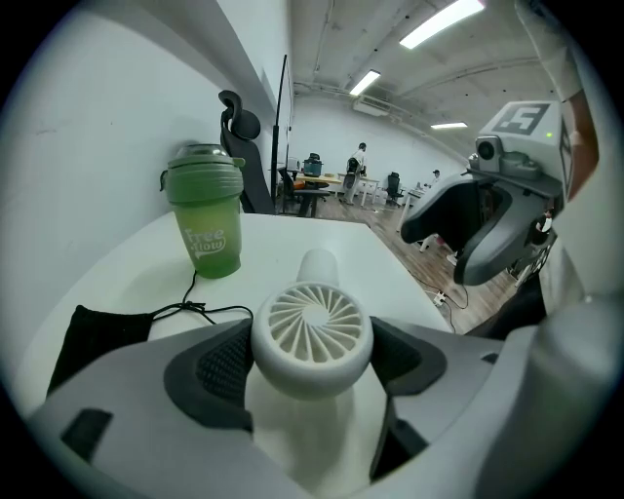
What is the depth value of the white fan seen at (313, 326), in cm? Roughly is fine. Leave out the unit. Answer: 9
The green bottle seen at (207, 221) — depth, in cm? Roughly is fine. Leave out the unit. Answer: 13
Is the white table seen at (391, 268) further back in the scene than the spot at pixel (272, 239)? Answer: no
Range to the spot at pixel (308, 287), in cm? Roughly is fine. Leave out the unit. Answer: 11
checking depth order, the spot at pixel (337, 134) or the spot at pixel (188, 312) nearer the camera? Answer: spot at pixel (188, 312)
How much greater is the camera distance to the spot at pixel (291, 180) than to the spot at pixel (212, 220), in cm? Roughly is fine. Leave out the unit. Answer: 235
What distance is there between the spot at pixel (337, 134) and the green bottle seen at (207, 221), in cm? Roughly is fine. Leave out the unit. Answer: 489
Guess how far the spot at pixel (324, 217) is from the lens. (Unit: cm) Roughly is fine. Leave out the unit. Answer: 262
